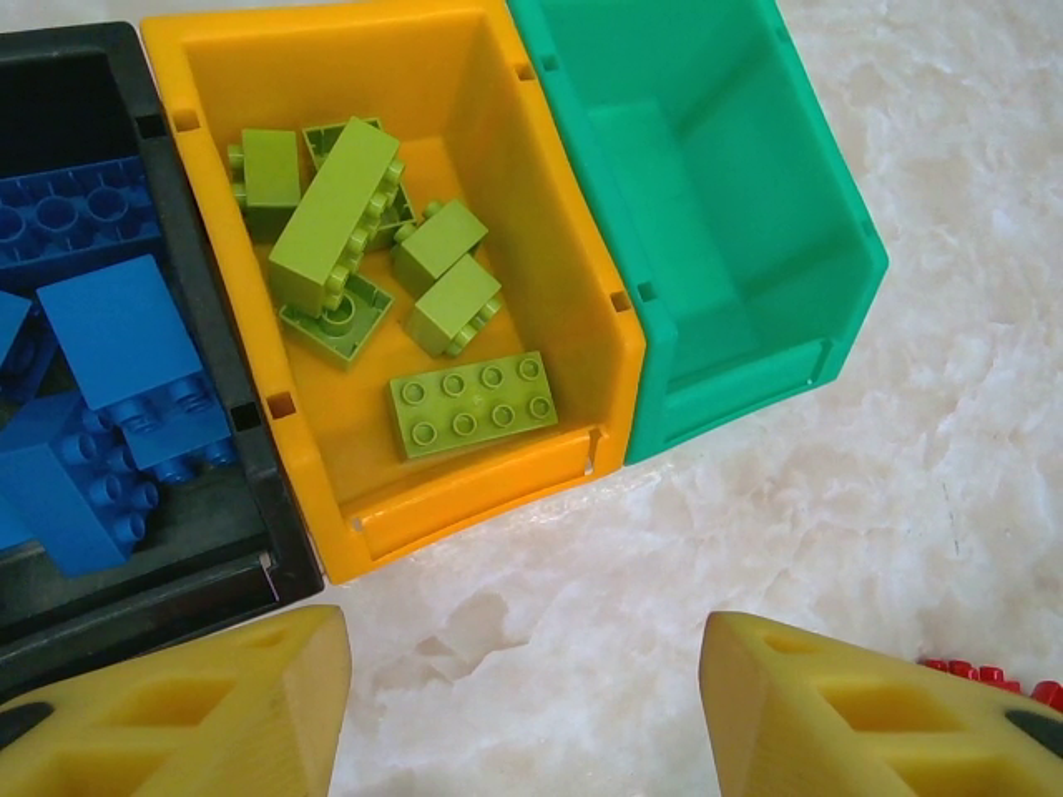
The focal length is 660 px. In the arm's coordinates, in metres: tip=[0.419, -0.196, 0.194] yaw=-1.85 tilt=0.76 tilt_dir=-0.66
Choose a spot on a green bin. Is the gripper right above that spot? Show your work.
Green bin: at (715, 216)
Going straight down, the gripper lands at: (374, 592)
Error right in the image ≈ 0.157 m
Error up in the image ≈ 0.182 m
Image right, in the arm's axes = (cos(yaw), sin(yaw)) = (cos(-1.85), sin(-1.85)) = (-0.276, -0.961)
Image up, in the arm's axes = (-sin(yaw), cos(yaw)) = (0.961, -0.276)
Move = error right × image right + error up × image up = 0.157 × (-0.276, -0.961) + 0.182 × (0.961, -0.276) = (0.132, -0.201) m
Target = tip + move = (0.419, -0.196) + (0.132, -0.201) = (0.551, -0.397) m
Distance to move = √(0.132² + (-0.201)²) = 0.240 m
Lined up (within 0.02 m)? 0.240 ≥ 0.02, so no
